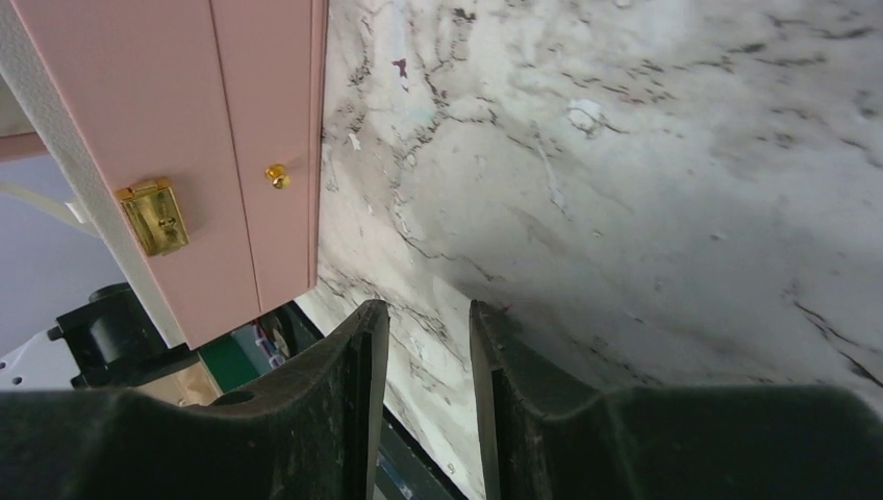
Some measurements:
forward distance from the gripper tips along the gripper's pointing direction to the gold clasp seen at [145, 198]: 1 in
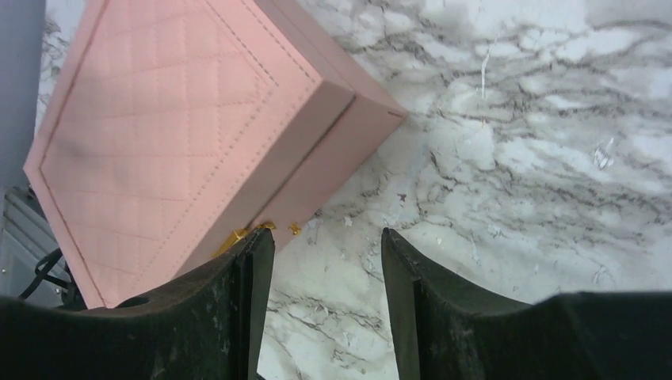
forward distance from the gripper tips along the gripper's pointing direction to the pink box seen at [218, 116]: 2 in
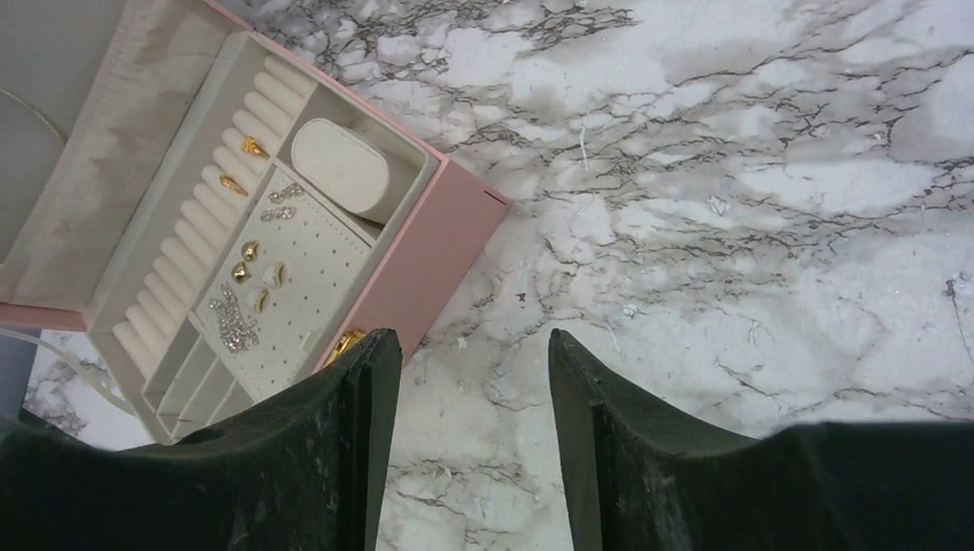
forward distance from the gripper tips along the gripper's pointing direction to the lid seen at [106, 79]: 7 in
